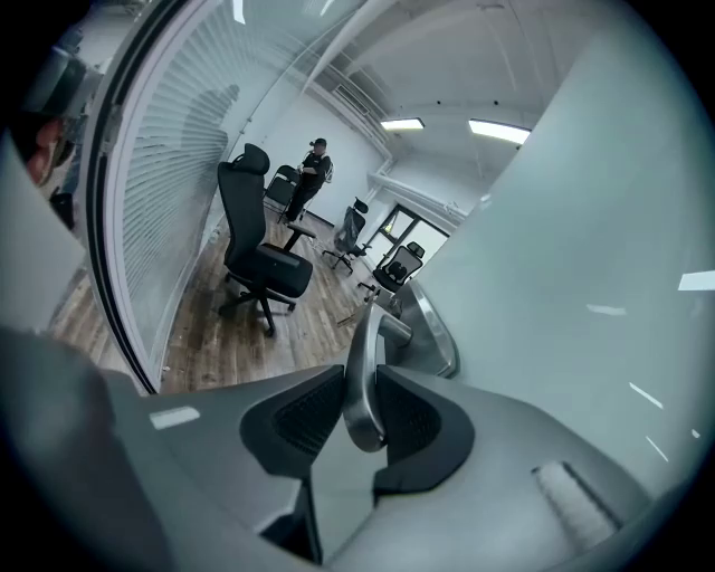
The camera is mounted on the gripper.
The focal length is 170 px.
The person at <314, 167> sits 2.15 m from the camera.
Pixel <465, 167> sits 2.44 m from the camera.
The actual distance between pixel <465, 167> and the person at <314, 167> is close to 2.66 m.
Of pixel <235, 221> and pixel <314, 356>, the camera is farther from pixel <314, 356>.
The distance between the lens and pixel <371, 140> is 3.01 m.
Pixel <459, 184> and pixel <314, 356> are 3.42 m apart.
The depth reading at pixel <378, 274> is 2.47 m.
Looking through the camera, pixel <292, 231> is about 2.64 m away.
